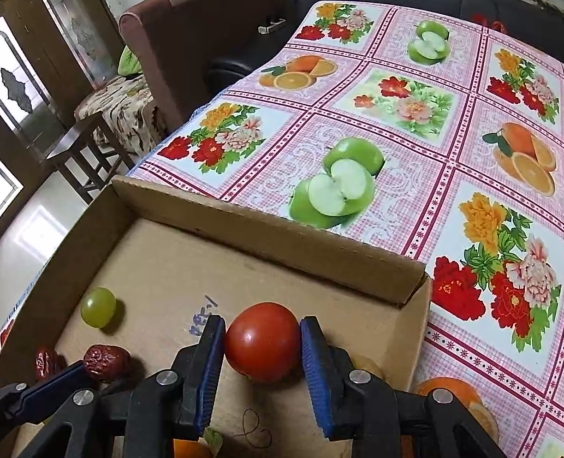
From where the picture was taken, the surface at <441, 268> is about 14.0 centimeters away.
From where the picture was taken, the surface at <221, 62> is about 104.1 centimeters away.
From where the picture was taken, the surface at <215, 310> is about 14.4 centimeters away.
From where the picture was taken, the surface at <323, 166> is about 19.7 centimeters away.
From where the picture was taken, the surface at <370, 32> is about 27.8 centimeters away.
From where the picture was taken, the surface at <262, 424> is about 10.6 centimeters away.
